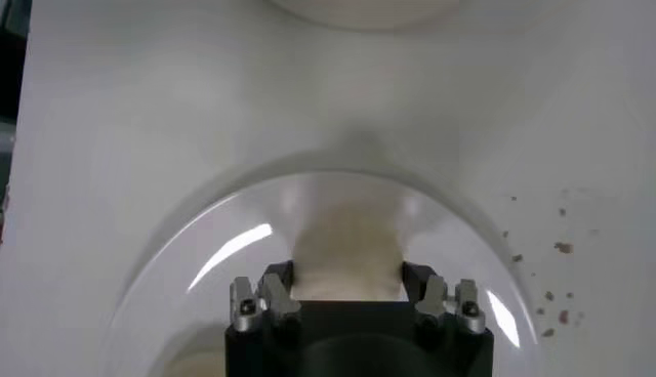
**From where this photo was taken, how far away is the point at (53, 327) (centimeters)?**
25.2 cm or so.

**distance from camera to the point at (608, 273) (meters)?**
The camera is 0.280 m from the point at (608, 273).

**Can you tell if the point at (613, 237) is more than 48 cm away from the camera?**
No.

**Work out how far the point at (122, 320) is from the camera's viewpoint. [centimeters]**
I'd say 23.3 cm.

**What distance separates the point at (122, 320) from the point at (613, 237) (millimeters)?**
It's about 393 mm.

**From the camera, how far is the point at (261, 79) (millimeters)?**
Depth: 278 mm.

